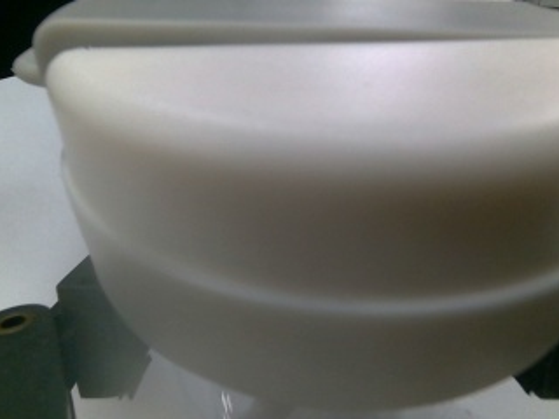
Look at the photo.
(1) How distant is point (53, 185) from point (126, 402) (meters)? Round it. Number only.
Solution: 0.15
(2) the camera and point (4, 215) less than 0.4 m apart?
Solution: Yes
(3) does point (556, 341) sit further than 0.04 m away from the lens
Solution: Yes
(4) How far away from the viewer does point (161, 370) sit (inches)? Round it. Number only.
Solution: 5
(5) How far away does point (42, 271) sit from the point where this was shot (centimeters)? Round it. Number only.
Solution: 17
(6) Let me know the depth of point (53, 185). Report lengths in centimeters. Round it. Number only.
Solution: 22
